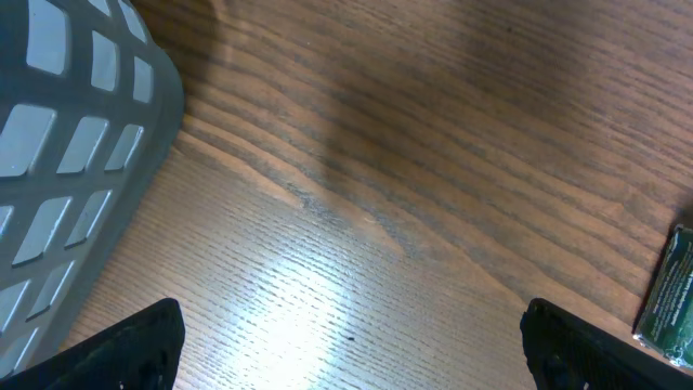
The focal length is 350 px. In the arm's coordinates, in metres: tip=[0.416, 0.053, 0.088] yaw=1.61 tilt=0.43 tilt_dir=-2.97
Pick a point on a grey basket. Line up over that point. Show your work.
Grey basket: pixel (92, 90)
Spot straight below the gripper: (359, 251)
Offset right in the image: about -0.090 m
Offset up in the image: about 0.069 m
Image right, in the arm's axes = (cos(yaw), sin(yaw)) = (cos(1.61), sin(1.61)) = (-0.039, 0.999)
Image up, in the arm's axes = (-sin(yaw), cos(yaw)) = (-0.999, -0.039)
Move = offset right * image right + offset up * image up = -0.090 * (-0.039, 0.999) + 0.069 * (-0.999, -0.039) = (-0.065, -0.093) m
Goal = tip + move = (0.416, 0.053) + (-0.065, -0.093) = (0.351, -0.040) m
Length of the move = sqrt((-0.065)^2 + (-0.093)^2) = 0.113 m
Lined up to begin with (within 0.02 m)? 0.113 >= 0.02, so no
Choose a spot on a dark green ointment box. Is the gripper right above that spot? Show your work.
Dark green ointment box: pixel (665, 324)
Spot straight below the gripper: (359, 251)
Offset right in the image: about 0.152 m
Offset up in the image: about -0.031 m
Image right, in the arm's axes = (cos(yaw), sin(yaw)) = (cos(1.61), sin(1.61)) = (-0.039, 0.999)
Image up, in the arm's axes = (-sin(yaw), cos(yaw)) = (-0.999, -0.039)
Move = offset right * image right + offset up * image up = 0.152 * (-0.039, 0.999) + (-0.031) * (-0.999, -0.039) = (0.025, 0.153) m
Goal = tip + move = (0.416, 0.053) + (0.025, 0.153) = (0.441, 0.206) m
Length of the move = sqrt(0.025^2 + 0.153^2) = 0.155 m
Lined up (within 0.02 m)? 0.155 >= 0.02, so no
